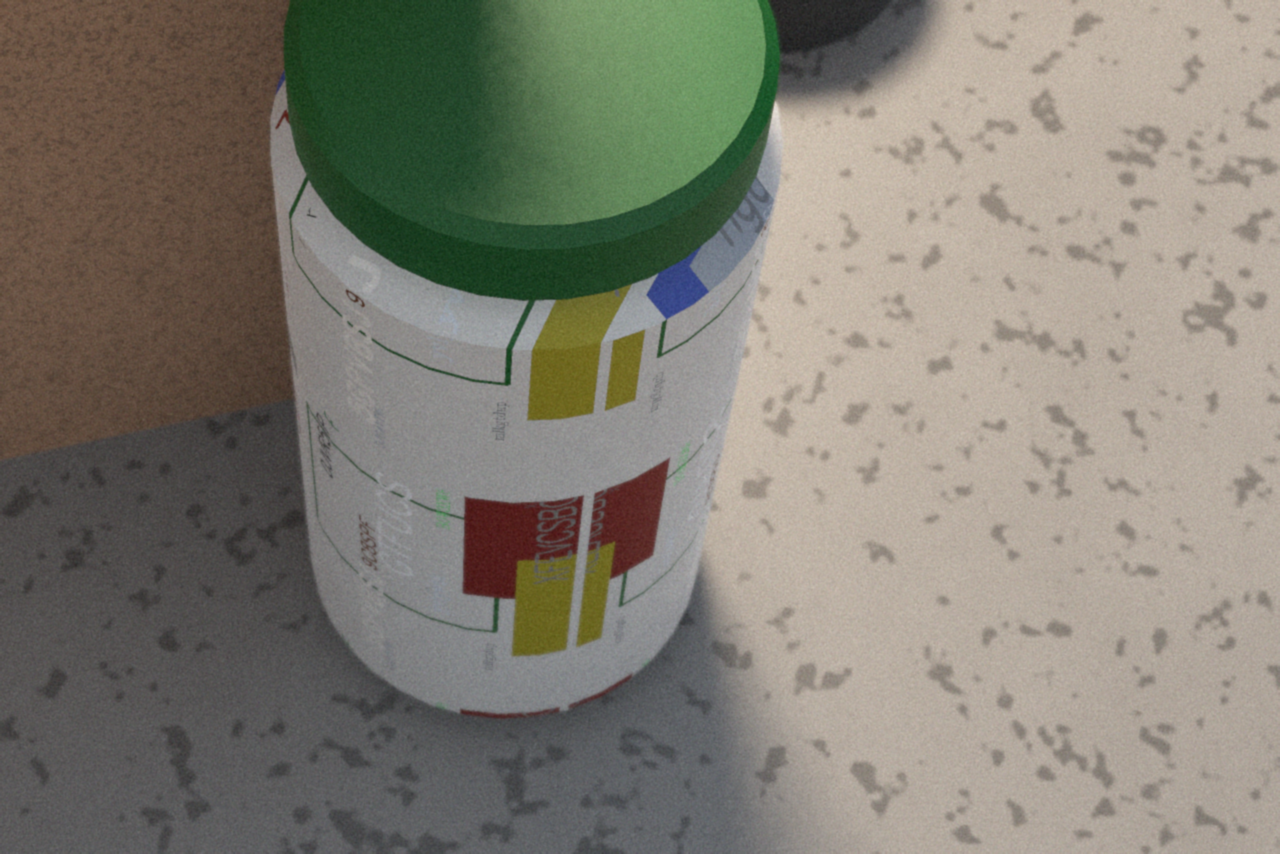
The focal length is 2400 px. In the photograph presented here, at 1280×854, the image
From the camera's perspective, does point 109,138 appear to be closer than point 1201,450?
Yes

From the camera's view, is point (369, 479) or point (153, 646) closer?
point (369, 479)

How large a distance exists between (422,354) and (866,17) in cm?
20.3

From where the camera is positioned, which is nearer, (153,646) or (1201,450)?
(153,646)

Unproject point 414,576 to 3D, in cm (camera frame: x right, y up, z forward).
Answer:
(-3.3, -2.2, 35.3)

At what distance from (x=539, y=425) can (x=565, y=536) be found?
3.3 cm

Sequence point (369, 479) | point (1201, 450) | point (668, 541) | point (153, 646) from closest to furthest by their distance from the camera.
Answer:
point (369, 479), point (668, 541), point (153, 646), point (1201, 450)

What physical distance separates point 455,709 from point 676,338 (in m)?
0.111

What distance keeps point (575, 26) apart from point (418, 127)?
0.080 ft

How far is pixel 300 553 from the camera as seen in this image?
1.345 feet

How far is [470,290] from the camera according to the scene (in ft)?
0.940

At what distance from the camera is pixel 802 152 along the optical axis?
18.10 inches

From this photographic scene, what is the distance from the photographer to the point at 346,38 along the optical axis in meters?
0.288

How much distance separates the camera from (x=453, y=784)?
0.391m

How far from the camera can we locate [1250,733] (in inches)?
16.00

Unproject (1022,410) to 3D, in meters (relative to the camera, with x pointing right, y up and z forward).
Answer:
(0.069, 0.003, 0.435)

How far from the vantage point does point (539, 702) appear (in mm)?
387

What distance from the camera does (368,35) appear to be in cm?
28.9

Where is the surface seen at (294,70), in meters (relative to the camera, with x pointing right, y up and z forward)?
(-0.041, 0.043, 0.286)

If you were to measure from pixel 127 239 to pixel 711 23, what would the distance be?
11.8cm

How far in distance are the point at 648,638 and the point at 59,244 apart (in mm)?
111

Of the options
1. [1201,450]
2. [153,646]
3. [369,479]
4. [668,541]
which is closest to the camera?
[369,479]

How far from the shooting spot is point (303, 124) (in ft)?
0.932
